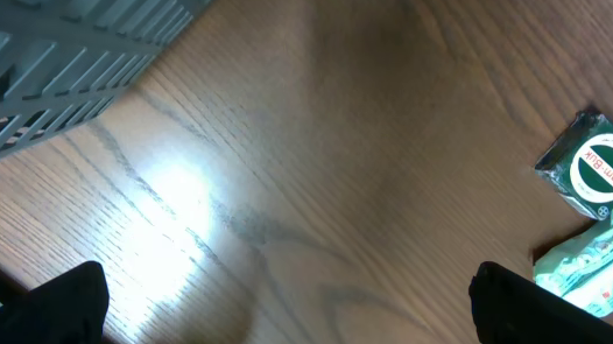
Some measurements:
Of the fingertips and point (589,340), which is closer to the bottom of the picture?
Point (589,340).
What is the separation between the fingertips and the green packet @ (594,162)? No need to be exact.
32 cm.
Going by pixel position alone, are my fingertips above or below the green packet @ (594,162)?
Below.
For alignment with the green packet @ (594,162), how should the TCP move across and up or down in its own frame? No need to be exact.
Right: 25 cm / down: 7 cm.
